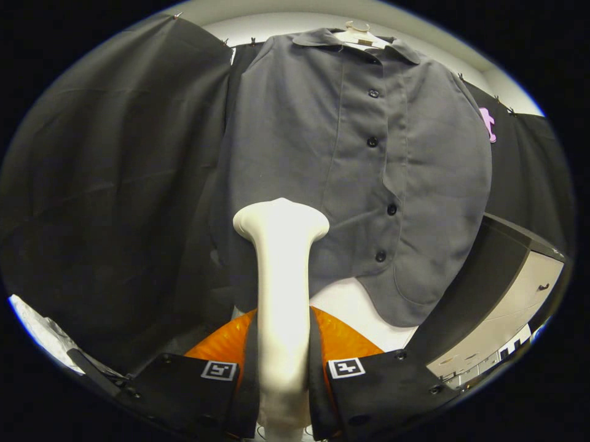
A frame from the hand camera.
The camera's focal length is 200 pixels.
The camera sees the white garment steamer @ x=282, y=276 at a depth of 13.2 centimetres.
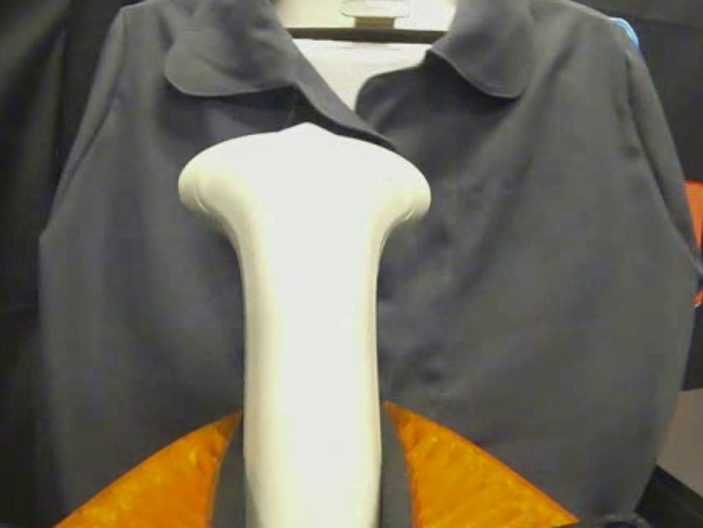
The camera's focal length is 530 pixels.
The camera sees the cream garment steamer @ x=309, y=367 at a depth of 13.1 centimetres.
